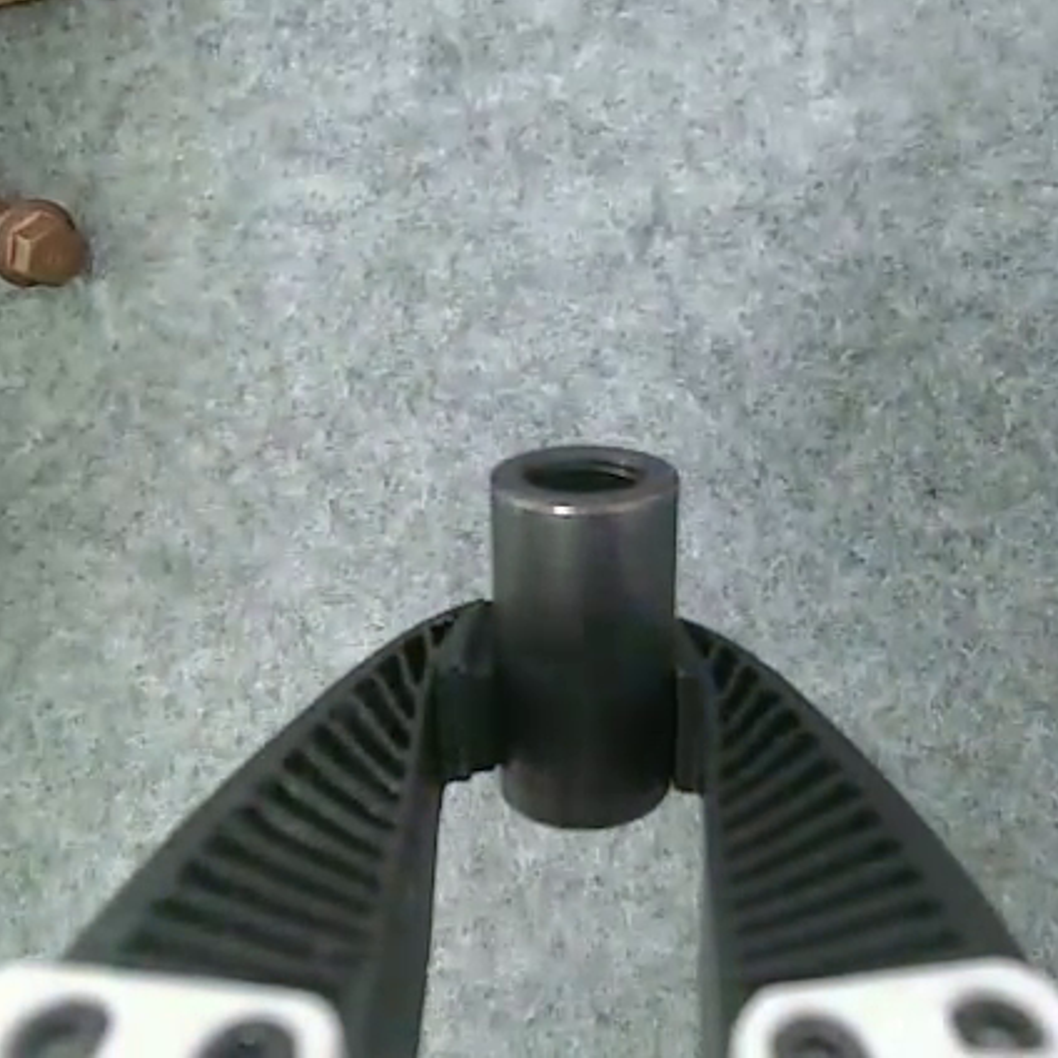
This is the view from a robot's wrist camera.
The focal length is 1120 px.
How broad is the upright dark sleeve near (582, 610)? 1.9 cm
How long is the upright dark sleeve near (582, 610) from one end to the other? 4.3 cm
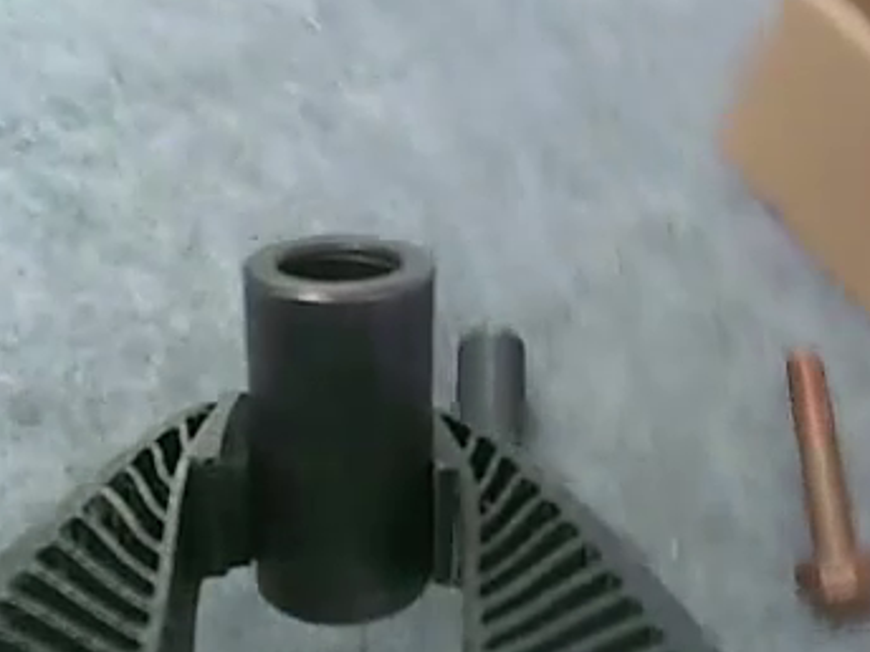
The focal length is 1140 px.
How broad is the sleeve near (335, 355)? 1.9 cm
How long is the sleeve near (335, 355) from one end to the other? 4.3 cm
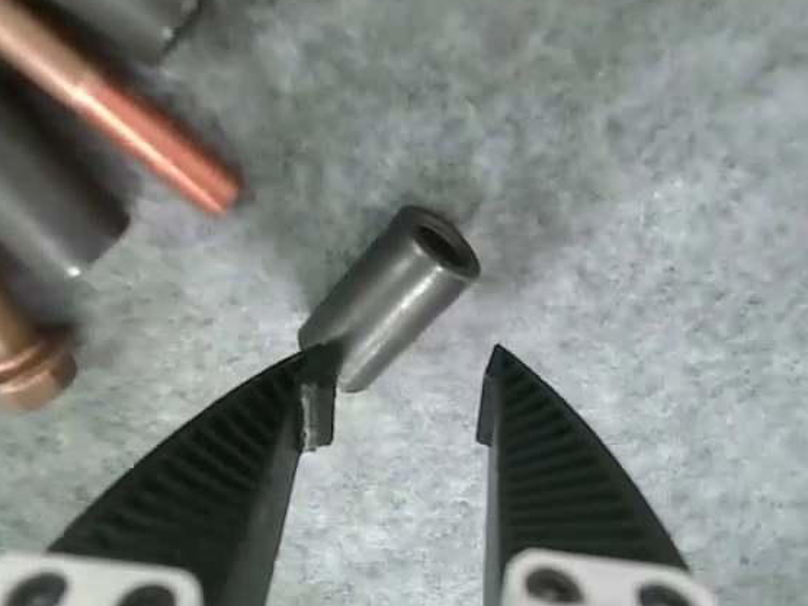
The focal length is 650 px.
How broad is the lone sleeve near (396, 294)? 1.8 cm
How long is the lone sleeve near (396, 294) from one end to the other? 3.0 cm
